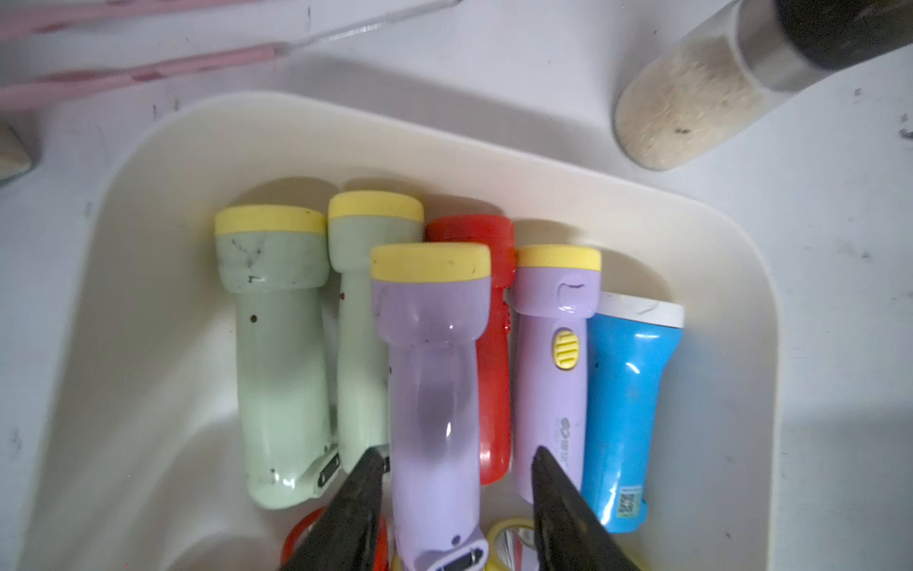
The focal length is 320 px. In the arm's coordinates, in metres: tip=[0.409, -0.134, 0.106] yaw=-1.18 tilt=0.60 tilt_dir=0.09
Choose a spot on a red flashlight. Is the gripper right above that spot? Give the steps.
Red flashlight: pixel (483, 229)
Going straight down, the gripper lands at: (443, 434)
Offset right in the image ≈ 0.022 m
Offset up in the image ≈ 0.077 m
Image right, in the arm's axes = (cos(yaw), sin(yaw)) = (cos(-1.18), sin(-1.18)) = (0.381, -0.925)
Image up, in the arm's axes = (-sin(yaw), cos(yaw)) = (0.925, 0.381)
Move = offset right × image right + offset up × image up = 0.022 × (0.381, -0.925) + 0.077 × (0.925, 0.381) = (0.080, 0.009) m
New position = tip + move = (0.409, -0.134) + (0.080, 0.009) = (0.489, -0.125) m
Distance to move = √(0.080² + 0.009²) = 0.081 m
Lined up (within 0.02 m)? 0.081 ≥ 0.02, so no
